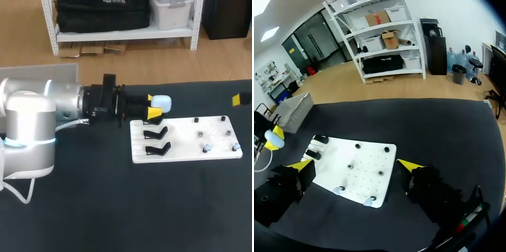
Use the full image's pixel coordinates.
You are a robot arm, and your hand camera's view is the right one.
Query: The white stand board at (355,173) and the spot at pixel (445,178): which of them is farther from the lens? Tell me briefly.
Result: Probably the white stand board at (355,173).
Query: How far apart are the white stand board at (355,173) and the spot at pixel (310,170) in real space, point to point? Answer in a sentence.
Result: They're about 0.190 meters apart.
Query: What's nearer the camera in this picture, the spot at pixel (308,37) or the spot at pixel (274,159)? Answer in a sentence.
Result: The spot at pixel (274,159) sits closer.
